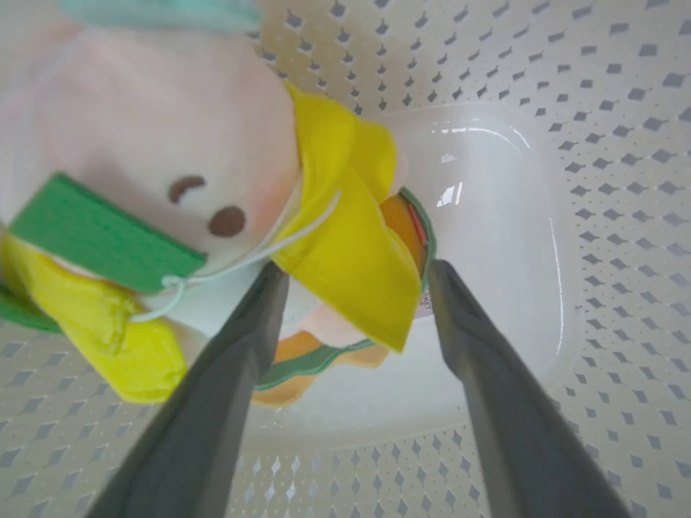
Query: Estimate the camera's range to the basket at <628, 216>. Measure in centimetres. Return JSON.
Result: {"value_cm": 14.9}
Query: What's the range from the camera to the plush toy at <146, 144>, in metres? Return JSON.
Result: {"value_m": 0.073}
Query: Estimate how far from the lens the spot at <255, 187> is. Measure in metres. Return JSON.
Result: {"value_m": 0.084}
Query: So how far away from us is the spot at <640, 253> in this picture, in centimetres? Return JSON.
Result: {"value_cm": 14.9}
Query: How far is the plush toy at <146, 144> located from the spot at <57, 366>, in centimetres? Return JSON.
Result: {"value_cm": 14.7}
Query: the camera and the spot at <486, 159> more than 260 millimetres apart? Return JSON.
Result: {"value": false}
